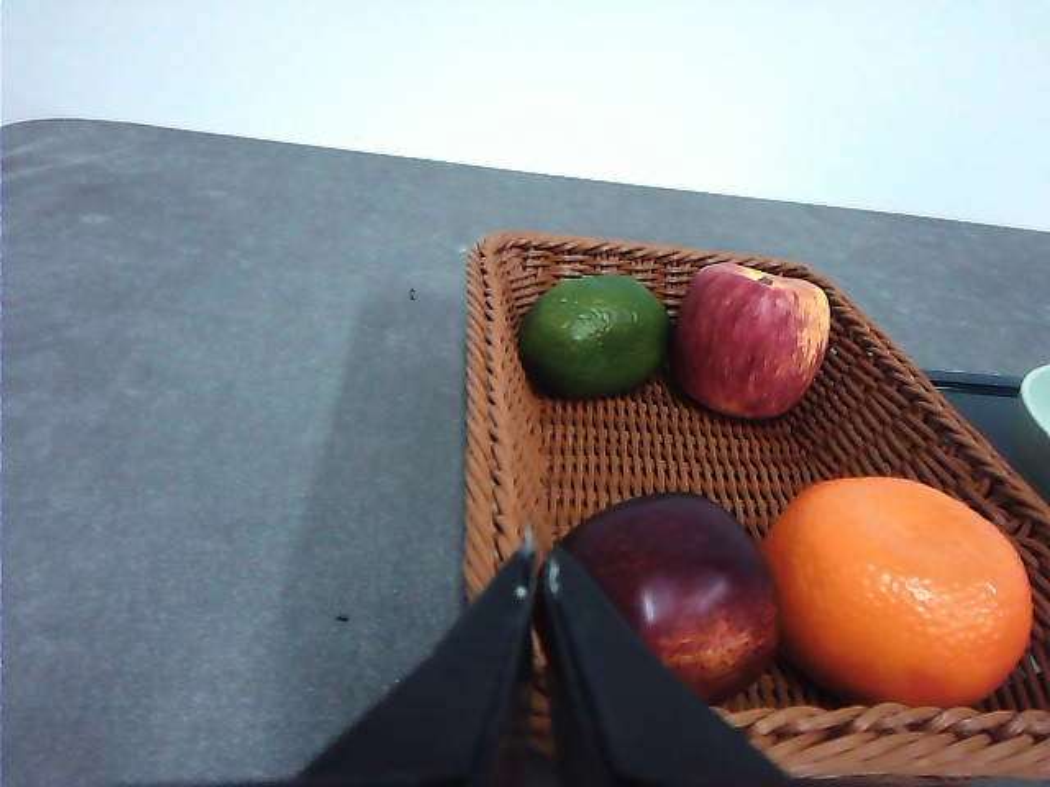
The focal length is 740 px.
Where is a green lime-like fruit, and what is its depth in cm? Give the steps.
Location: (594, 335)
Edge pixels: (583, 276), (607, 395)
Size in pixels = sqrt((607 - 583)**2 + (395 - 276)**2) = 121 px
True size ~ 5.7 cm
Distance = focal length * true size / size in pixels = 740 * 5.7 / 121 = 34.9 cm
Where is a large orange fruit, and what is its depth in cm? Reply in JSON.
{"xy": [898, 587], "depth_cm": 20.8}
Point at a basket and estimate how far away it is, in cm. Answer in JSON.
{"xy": [657, 459], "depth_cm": 33.6}
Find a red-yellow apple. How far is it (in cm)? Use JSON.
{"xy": [752, 341], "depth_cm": 33.3}
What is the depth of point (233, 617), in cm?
24.8
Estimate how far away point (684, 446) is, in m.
0.347
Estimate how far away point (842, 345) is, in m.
0.366
